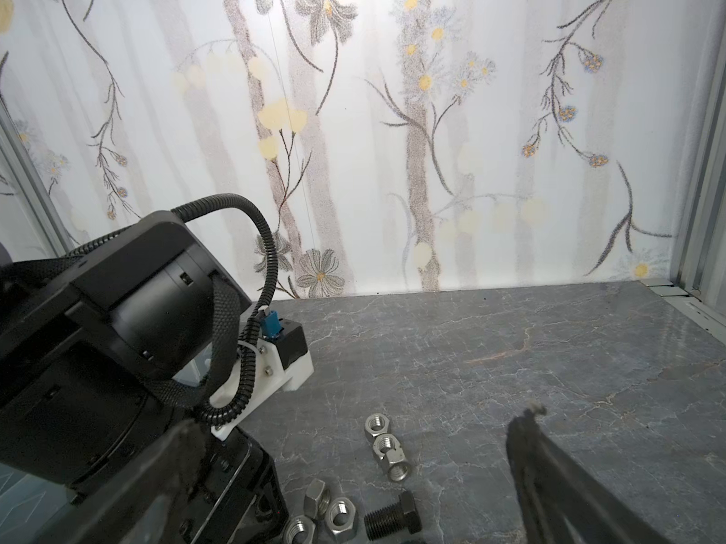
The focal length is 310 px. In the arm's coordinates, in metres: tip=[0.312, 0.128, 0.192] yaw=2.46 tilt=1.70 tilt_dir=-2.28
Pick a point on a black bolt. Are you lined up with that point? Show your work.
Black bolt: pixel (394, 518)
Going straight down, the gripper lands: below the image
Error right in the image: about 0.003 m
Error up in the image: about 0.086 m
Image right, in the arm's axes = (cos(yaw), sin(yaw)) = (cos(2.46), sin(2.46)) = (-0.777, 0.630)
Image up, in the arm's axes = (-sin(yaw), cos(yaw)) = (-0.630, -0.777)
Move = error right * image right + error up * image up = 0.003 * (-0.777, 0.630) + 0.086 * (-0.630, -0.777) = (-0.057, -0.065) m
Goal = tip + move = (0.312, 0.128) + (-0.057, -0.065) = (0.255, 0.063) m
Length of the move = sqrt((-0.057)^2 + (-0.065)^2) = 0.086 m
Lined up (within 0.02 m)? 0.086 >= 0.02, so no
